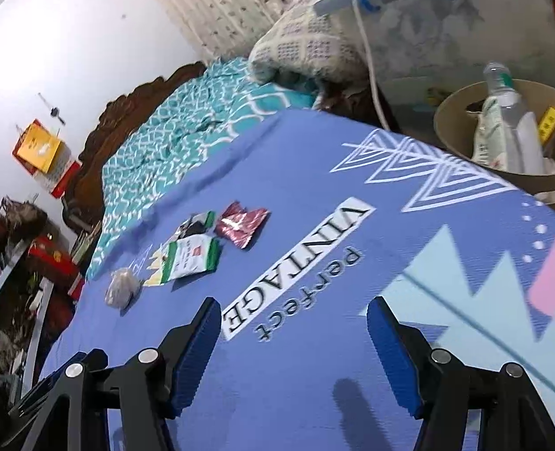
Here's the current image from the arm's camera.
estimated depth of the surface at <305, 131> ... 427 mm
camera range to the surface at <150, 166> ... 1360 mm
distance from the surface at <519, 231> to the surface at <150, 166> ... 1540 mm
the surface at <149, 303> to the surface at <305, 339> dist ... 267 mm
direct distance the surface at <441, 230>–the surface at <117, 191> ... 1399 mm
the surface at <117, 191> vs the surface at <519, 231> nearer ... the surface at <519, 231>
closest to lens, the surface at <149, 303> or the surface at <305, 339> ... the surface at <305, 339>
